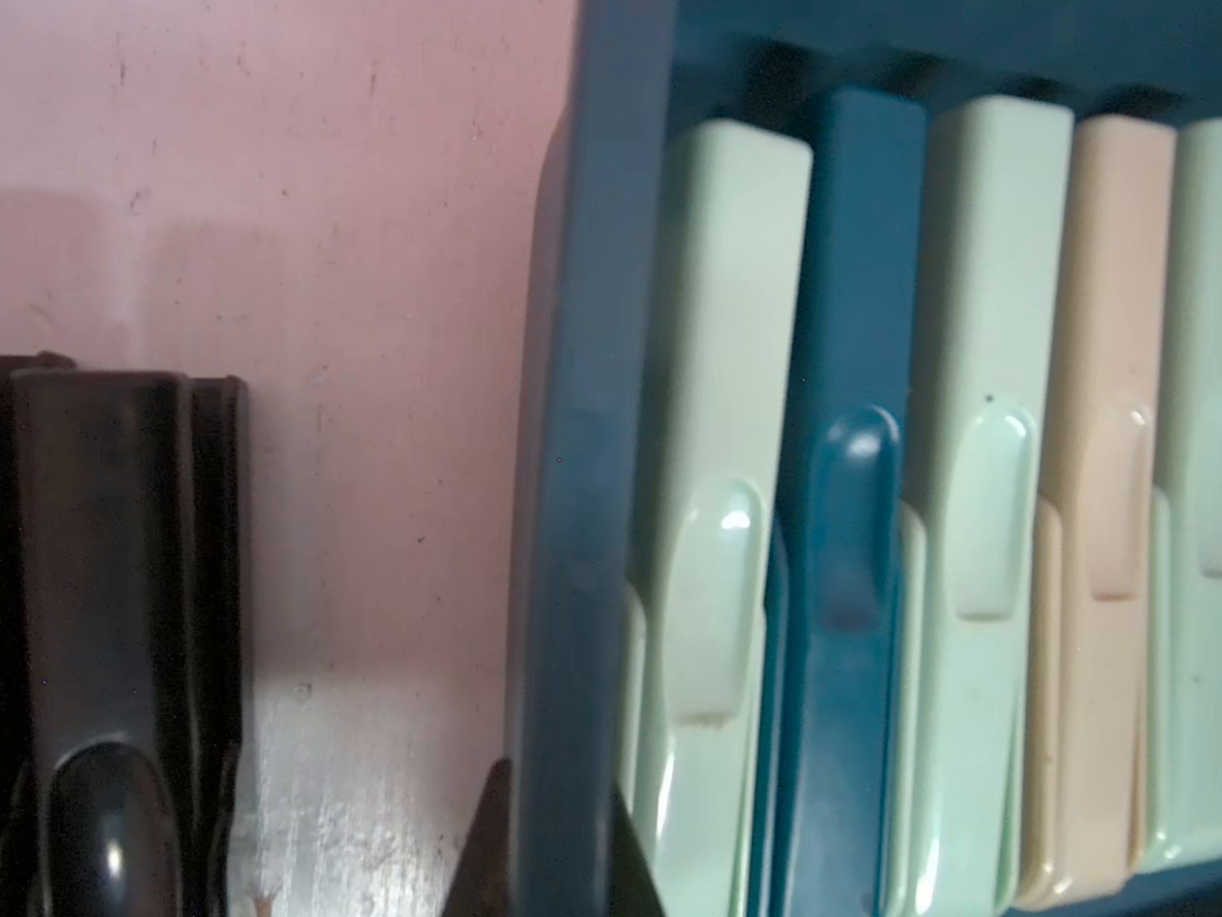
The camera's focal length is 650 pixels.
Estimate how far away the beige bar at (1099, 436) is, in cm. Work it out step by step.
True size: about 13.9 cm
Opposite edges: (1074, 901), (1117, 117)
Size in the image = sqrt((1117 - 1074)^2 + (901 - 117)^2) = 785 px
Distance from the camera = focal length * true size / size in the image = 650 * 13.9 / 785 = 11.5 cm
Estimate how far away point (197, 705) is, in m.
0.09
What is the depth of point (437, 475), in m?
0.13
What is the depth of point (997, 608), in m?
0.12
